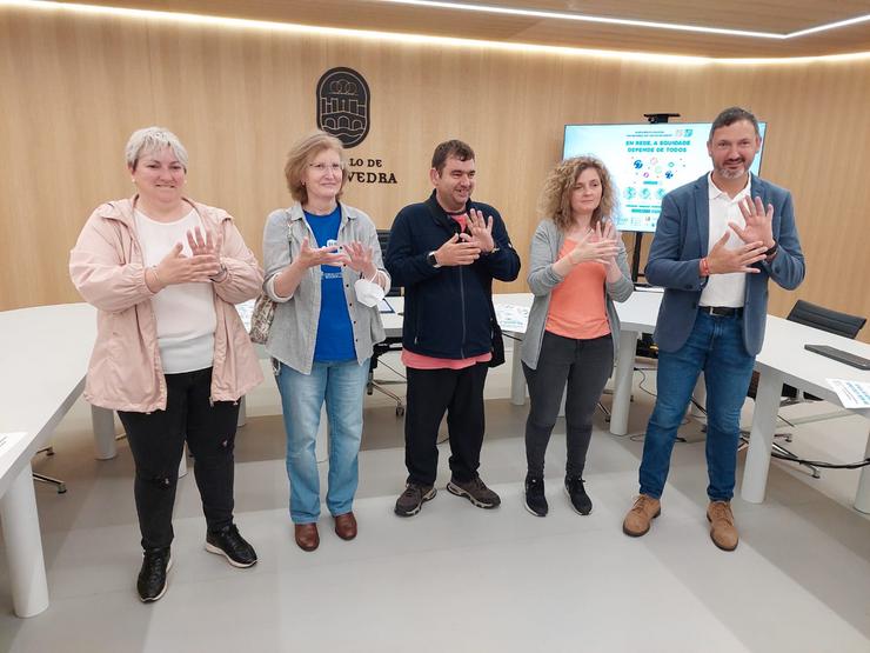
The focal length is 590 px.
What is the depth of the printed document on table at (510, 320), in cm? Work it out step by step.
Edge pixels: (495, 311), (529, 311)
Physical size ≈ 19.4 cm
Apparent size = 529 − 495 = 34 px
Depth = focal length × physical size ÷ apparent size = 590 × 19.4 ÷ 34 = 336.6 cm
